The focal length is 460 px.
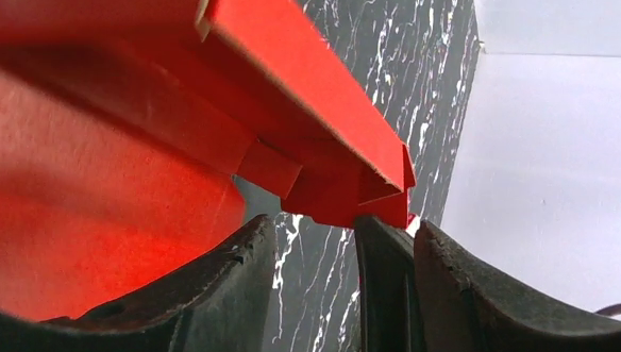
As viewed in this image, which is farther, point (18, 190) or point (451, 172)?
point (451, 172)

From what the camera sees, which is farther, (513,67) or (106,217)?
(513,67)

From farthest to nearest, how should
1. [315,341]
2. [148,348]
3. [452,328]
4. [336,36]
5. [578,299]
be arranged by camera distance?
1. [578,299]
2. [315,341]
3. [336,36]
4. [452,328]
5. [148,348]

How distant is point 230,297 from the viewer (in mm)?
94

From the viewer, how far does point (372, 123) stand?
164 mm

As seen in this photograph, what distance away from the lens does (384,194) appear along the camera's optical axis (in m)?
0.20

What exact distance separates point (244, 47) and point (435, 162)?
0.58 meters

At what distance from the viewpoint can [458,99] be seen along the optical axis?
0.74m

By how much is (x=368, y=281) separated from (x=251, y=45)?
0.16m

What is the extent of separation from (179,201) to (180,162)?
1.8 centimetres

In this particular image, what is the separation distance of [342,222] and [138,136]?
0.10 meters

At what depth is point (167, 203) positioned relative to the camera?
200 millimetres

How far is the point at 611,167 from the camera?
2.353ft

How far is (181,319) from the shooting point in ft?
0.24

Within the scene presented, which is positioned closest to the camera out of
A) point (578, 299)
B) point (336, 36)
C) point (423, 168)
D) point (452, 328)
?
point (452, 328)

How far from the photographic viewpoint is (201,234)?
0.733 ft

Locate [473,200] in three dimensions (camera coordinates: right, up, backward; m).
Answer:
(0.288, -0.043, -0.789)

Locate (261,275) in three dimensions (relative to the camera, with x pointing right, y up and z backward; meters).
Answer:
(-0.013, -0.027, -0.126)

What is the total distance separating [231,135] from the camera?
8.43 inches

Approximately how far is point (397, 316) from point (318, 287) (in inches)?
5.59

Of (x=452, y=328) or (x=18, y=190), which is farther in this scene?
(x=18, y=190)

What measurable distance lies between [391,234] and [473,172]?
0.64m

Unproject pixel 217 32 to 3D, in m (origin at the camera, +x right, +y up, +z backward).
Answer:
(-0.018, 0.029, -0.093)
